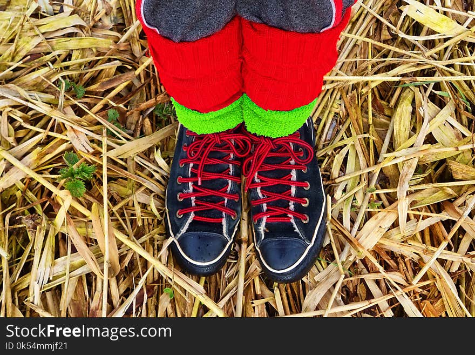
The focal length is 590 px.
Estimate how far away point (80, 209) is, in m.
0.798
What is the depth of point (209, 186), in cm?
83.8
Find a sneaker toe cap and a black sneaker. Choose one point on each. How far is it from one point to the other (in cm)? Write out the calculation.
Sneaker toe cap: at (202, 246), depth ≈ 80.6 cm
Black sneaker: at (286, 203), depth ≈ 83.4 cm
Offset across the image ≈ 13.0 cm
Depth offset = 83.4 − 80.6 = 2.8 cm
Total distance = √(offset across the image² + depth offset²) = √(13.0² + 2.8²) = 13.3 cm
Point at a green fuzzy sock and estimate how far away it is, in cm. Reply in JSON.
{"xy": [274, 119], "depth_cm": 75.6}
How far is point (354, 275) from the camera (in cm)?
84.3
